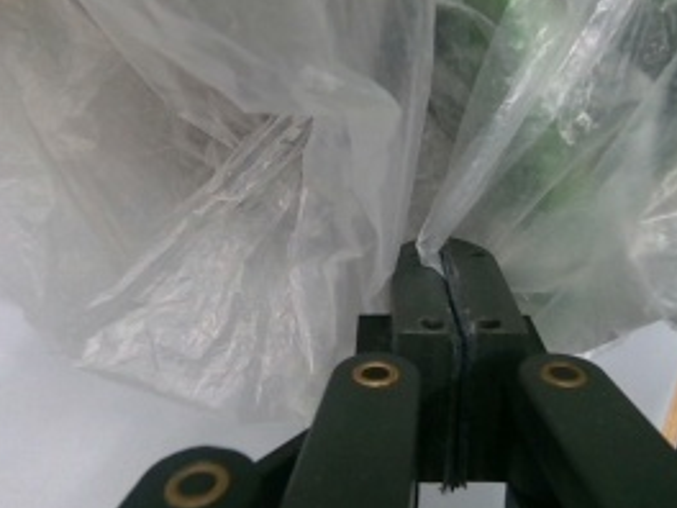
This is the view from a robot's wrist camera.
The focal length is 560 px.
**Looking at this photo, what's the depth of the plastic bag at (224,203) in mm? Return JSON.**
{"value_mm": 113}

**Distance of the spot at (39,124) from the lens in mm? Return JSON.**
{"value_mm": 115}

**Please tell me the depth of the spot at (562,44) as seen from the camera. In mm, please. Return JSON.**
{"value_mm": 94}

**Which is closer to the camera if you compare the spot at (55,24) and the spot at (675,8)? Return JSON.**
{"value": "spot at (675,8)"}

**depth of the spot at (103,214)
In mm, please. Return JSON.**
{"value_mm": 112}

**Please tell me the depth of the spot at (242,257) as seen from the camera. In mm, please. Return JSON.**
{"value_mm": 109}

